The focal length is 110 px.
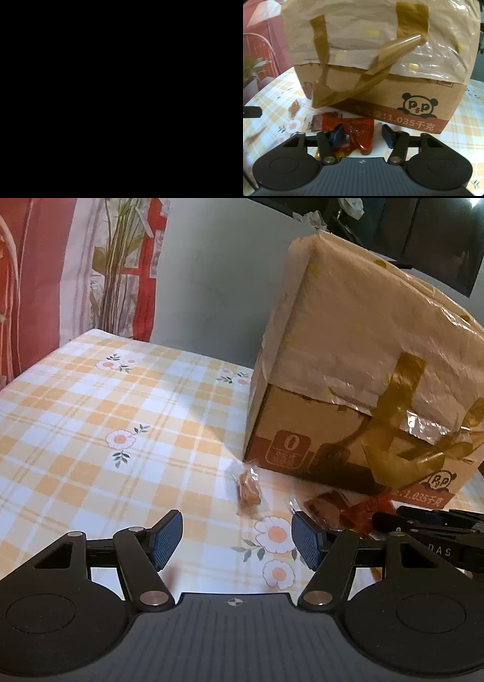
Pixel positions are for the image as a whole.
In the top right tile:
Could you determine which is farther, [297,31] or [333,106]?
[333,106]

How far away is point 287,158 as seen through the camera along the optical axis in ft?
0.159

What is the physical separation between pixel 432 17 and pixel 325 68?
14.5 centimetres

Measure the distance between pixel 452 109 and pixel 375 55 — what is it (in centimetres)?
11.2

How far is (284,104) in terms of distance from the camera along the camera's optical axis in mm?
247

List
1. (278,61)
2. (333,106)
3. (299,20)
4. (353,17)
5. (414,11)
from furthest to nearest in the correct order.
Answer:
(278,61), (333,106), (299,20), (353,17), (414,11)

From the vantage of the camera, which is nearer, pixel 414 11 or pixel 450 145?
pixel 414 11

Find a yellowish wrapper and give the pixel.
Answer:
[339, 155]

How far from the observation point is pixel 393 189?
3.5 cm

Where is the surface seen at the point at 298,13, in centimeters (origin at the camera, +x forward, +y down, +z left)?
(10.6, -12.5, 9.1)

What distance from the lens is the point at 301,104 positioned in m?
0.237

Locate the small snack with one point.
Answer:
[294, 106]

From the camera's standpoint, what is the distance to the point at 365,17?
8.7cm

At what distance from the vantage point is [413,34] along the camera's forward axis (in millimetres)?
78

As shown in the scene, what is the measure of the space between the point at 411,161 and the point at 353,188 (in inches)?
1.35

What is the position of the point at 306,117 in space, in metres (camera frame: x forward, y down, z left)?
(0.202, 0.036, 0.110)

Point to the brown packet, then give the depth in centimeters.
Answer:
[314, 122], 19.0 centimeters

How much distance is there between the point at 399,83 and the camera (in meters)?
0.120

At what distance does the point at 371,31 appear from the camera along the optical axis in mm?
94

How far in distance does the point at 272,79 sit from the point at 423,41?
0.632 meters

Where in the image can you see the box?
[378, 50]

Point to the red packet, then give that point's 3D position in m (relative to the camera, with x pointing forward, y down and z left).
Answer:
(359, 128), at (0.156, 0.041, 0.004)
